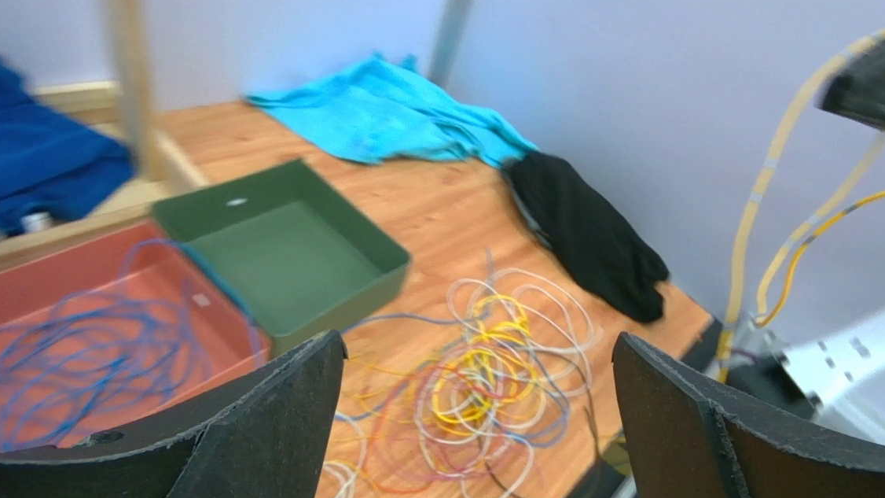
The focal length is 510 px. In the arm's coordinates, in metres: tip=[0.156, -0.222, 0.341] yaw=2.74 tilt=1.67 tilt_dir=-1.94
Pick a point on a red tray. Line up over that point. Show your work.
Red tray: pixel (20, 411)
Going straight down, the gripper lands: below the picture
Offset right in the picture ~ -0.274 m
Offset up in the picture ~ 0.117 m
Picture right, in the arm's axes = (cos(yaw), sin(yaw)) = (cos(2.74), sin(2.74)) = (-0.920, 0.391)
Picture up, in the arm's axes = (-sin(yaw), cos(yaw)) = (-0.391, -0.920)
Move = offset right * picture right + offset up * picture up = -0.274 * (-0.920, 0.391) + 0.117 * (-0.391, -0.920) = (0.206, -0.215) m
Goal = tip + move = (0.156, -0.222) + (0.206, -0.215) = (0.362, -0.437) m
Length of the move = sqrt(0.206**2 + (-0.215)**2) = 0.298 m
Lined up before moving (within 0.02 m)? 0.298 >= 0.02, so no
